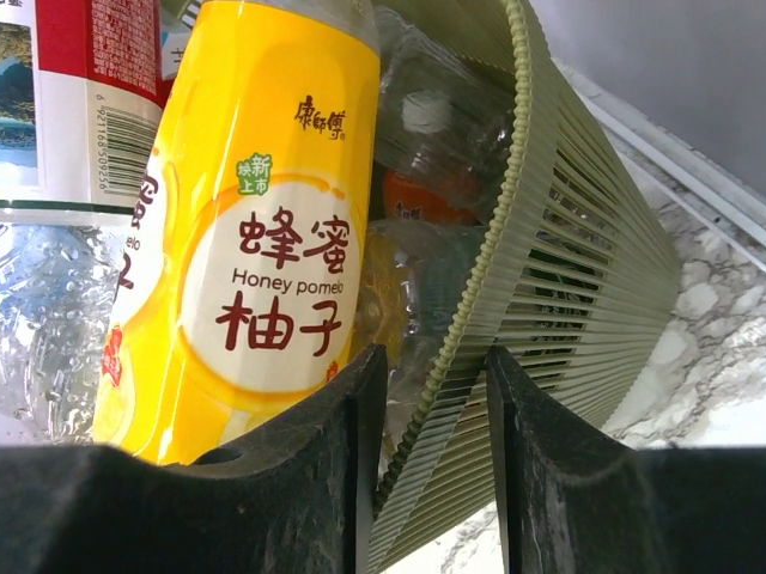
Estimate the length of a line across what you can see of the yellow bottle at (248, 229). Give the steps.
Real size ≈ 5.6 cm
Edges: (136, 211), (361, 248)
Size in the image = √((361 − 136)² + (248 − 211)²) = 228 px
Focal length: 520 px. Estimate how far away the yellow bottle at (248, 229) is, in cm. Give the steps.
Depth = focal length × real size ÷ size in the image = 520 × 5.6 ÷ 228 = 12.8 cm
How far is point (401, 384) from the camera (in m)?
0.16
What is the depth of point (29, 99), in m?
0.14
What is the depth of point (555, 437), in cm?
8.2
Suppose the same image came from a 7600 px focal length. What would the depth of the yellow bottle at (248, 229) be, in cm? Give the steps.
Depth = focal length × real size ÷ size in the image = 7600 × 5.6 ÷ 228 = 186.7 cm
